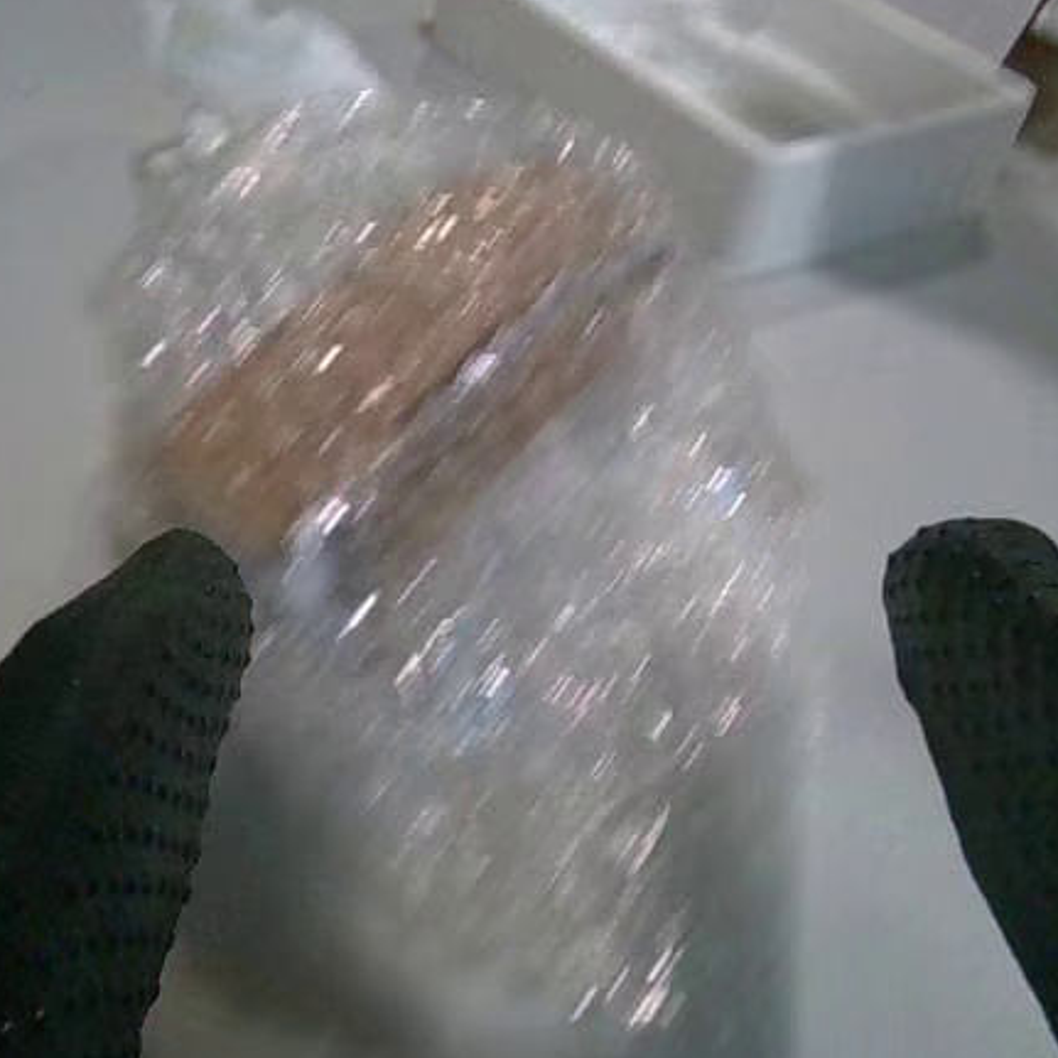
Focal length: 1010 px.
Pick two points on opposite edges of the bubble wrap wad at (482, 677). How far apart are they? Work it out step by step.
Real size ≈ 13.8 cm
Edge pixels: (429, 103), (516, 1034)
Size in the image = √((516 - 429)² + (1034 - 103)²) = 935 px
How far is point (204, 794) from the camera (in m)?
0.088
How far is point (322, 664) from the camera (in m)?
0.122
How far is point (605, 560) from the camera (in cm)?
14.3
